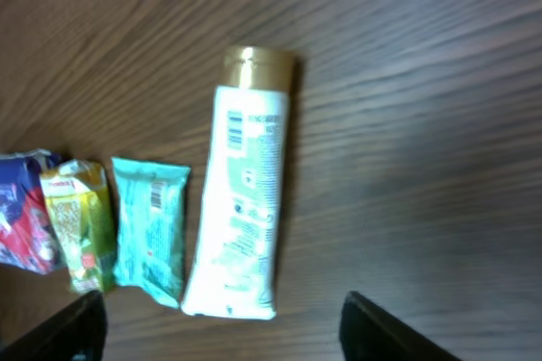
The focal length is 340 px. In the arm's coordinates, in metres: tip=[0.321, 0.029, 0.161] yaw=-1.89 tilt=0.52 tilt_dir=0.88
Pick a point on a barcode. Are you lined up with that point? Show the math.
Barcode: at (235, 119)
Spot straight below the gripper: (334, 185)
Offset right in the picture ≈ -0.055 m
Offset up in the picture ≈ 0.046 m
Picture right, in the arm's axes = (cos(yaw), sin(yaw)) = (cos(-1.89), sin(-1.89)) = (-0.314, -0.949)
Picture up, in the arm's axes = (-sin(yaw), cos(yaw)) = (0.949, -0.314)
Move = offset right × picture right + offset up × picture up = -0.055 × (-0.314, -0.949) + 0.046 × (0.949, -0.314) = (0.061, 0.038) m
New position = tip + move = (0.321, 0.029) + (0.061, 0.038) = (0.382, 0.067) m
Distance to move = √(0.061² + 0.038²) = 0.072 m
Lined up (within 0.02 m)? 0.072 ≥ 0.02, so no
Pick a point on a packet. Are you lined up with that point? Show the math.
Packet: at (149, 181)
Spot straight below the gripper: (334, 185)
Offset right in the picture ≈ -0.154 m
Offset up in the picture ≈ -0.012 m
Picture right, in the arm's axes = (cos(yaw), sin(yaw)) = (cos(-1.89), sin(-1.89)) = (-0.314, -0.949)
Picture up, in the arm's axes = (-sin(yaw), cos(yaw)) = (0.949, -0.314)
Move = offset right × picture right + offset up × picture up = -0.154 × (-0.314, -0.949) + (-0.012) × (0.949, -0.314) = (0.037, 0.150) m
New position = tip + move = (0.321, 0.029) + (0.037, 0.150) = (0.358, 0.179) m
Distance to move = √(0.037² + 0.150²) = 0.154 m
Lined up (within 0.02 m)? 0.154 ≥ 0.02, so no
